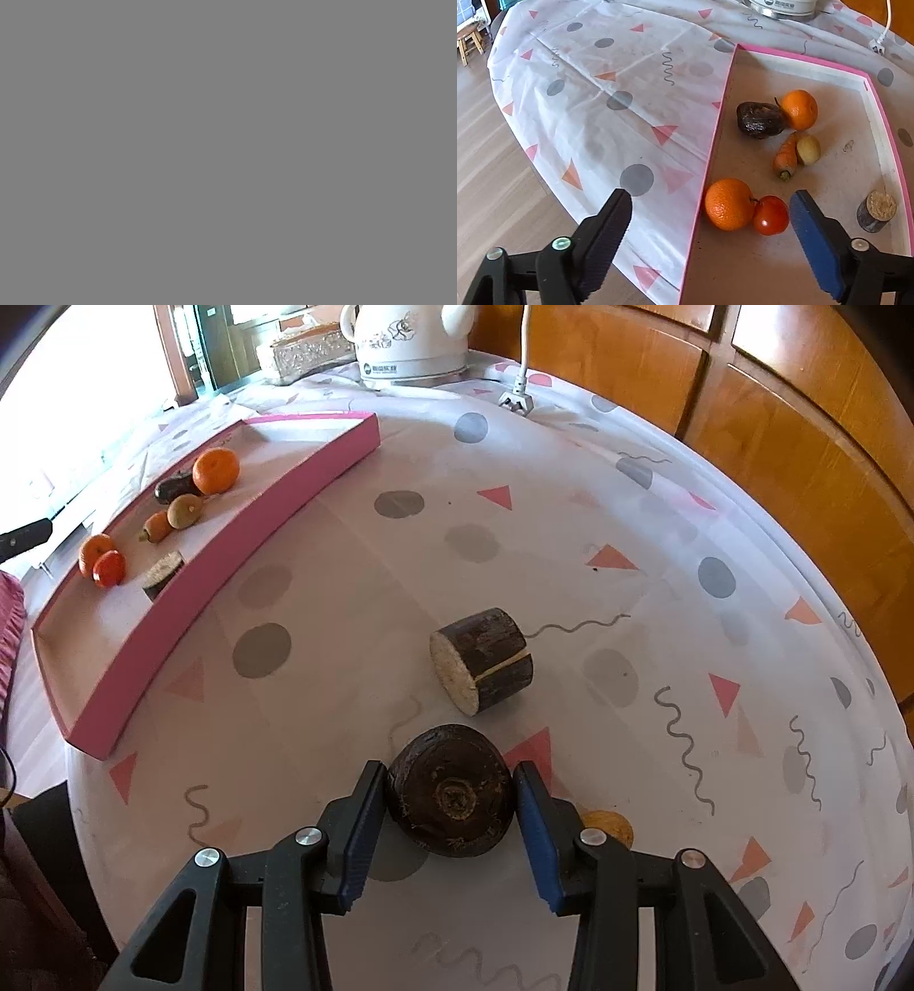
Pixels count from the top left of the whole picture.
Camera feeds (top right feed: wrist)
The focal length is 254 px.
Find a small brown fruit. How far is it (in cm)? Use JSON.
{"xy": [809, 150], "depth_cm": 21.3}
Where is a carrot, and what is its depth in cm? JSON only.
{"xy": [786, 155], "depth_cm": 21.1}
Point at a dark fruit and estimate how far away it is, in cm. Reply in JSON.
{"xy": [760, 119], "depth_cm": 22.2}
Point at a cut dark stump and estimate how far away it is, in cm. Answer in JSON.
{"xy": [876, 210], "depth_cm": 17.3}
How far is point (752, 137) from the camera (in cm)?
24.3
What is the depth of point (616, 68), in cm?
30.9
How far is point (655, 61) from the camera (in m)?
0.323
